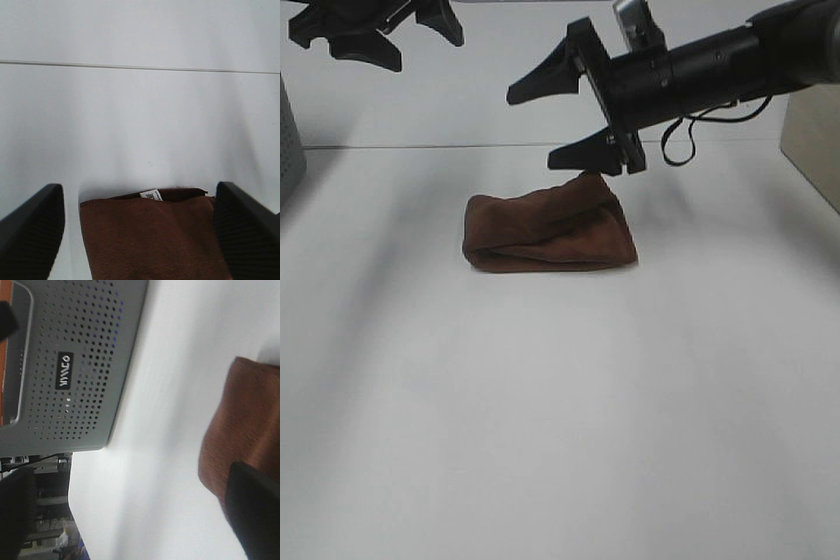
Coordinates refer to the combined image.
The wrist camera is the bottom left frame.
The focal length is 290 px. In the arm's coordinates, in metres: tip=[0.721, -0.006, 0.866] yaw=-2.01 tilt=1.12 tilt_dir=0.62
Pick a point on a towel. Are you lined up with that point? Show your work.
Towel: pixel (262, 420)
Where the gripper would land if lowered straight down: (279, 472)
Error right in the image ≈ -0.007 m
Error up in the image ≈ 0.030 m
Image right, in the arm's axes = (cos(yaw), sin(yaw)) = (cos(-2.01), sin(-2.01)) = (-0.425, -0.905)
Image up, in the arm's axes = (-sin(yaw), cos(yaw)) = (0.905, -0.425)
Move = error right × image right + error up × image up = -0.007 × (-0.425, -0.905) + 0.030 × (0.905, -0.425) = (0.030, -0.006) m
Target = tip + move = (0.721, -0.006) + (0.030, -0.006) = (0.751, -0.012) m
Length of the move = √(0.030² + (-0.006)²) = 0.031 m
Lined up (within 0.02 m)? 0.031 ≥ 0.02, so no
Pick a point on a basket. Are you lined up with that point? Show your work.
Basket: pixel (70, 367)
Where the gripper would land if lowered straight down: (279, 472)
Error right in the image ≈ -0.254 m
Error up in the image ≈ 0.110 m
Image right, in the arm's axes = (cos(yaw), sin(yaw)) = (cos(-2.01), sin(-2.01)) = (-0.425, -0.905)
Image up, in the arm's axes = (-sin(yaw), cos(yaw)) = (0.905, -0.425)
Move = error right × image right + error up × image up = -0.254 × (-0.425, -0.905) + 0.110 × (0.905, -0.425) = (0.208, 0.183) m
Target = tip + move = (0.721, -0.006) + (0.208, 0.183) = (0.929, 0.177) m
Length of the move = √(0.208² + 0.183²) = 0.277 m
Lined up (within 0.02 m)? 0.277 ≥ 0.02, so no
